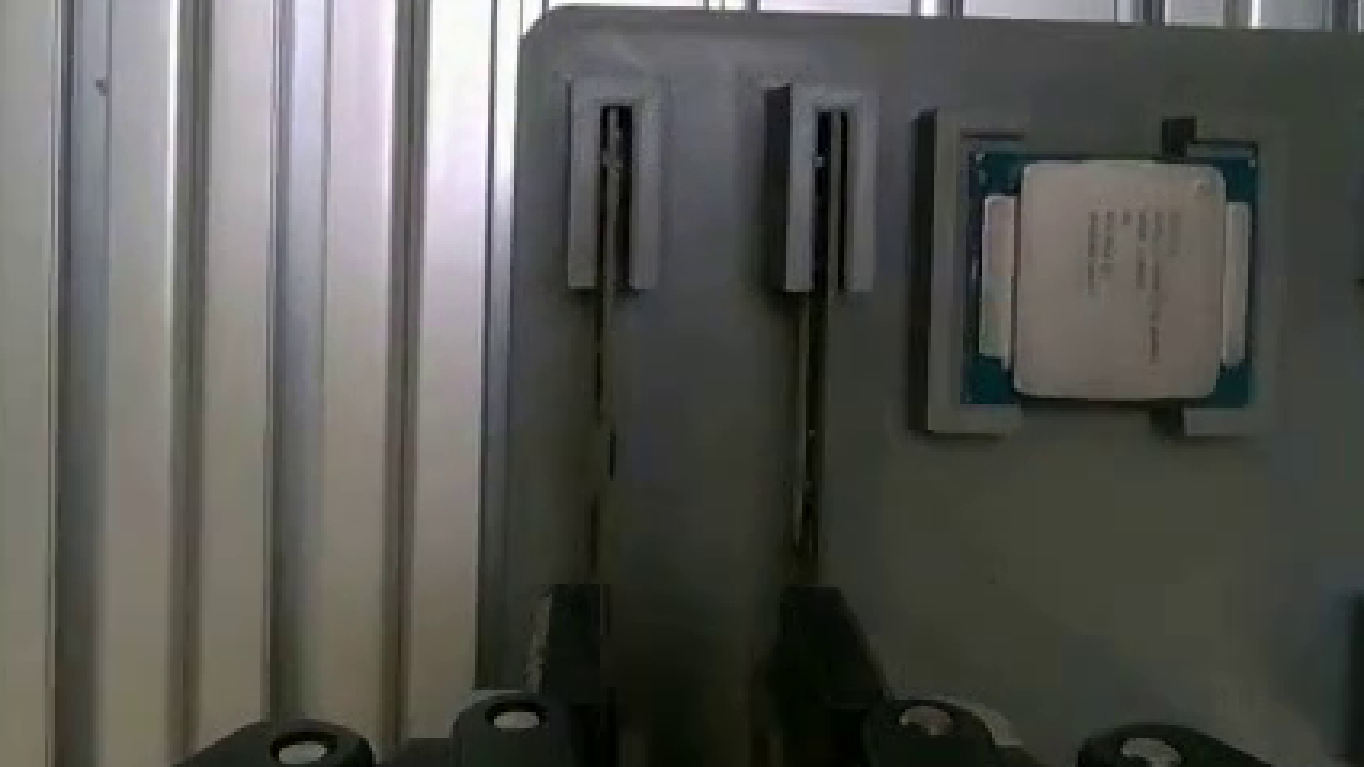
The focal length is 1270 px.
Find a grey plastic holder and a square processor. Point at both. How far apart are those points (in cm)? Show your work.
Grey plastic holder: pixel (1089, 569), depth ≈ 23.7 cm
Square processor: pixel (1108, 264), depth ≈ 22.1 cm
Gap across the image ≈ 5.8 cm
Depth gap = 23.7 − 22.1 = 1.6 cm
Straight-line distance = √(gap across the image² + depth gap²) = √(5.8² + 1.6²) = 6.0 cm
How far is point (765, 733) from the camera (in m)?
0.23
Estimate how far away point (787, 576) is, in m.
0.23
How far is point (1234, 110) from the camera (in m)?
0.24
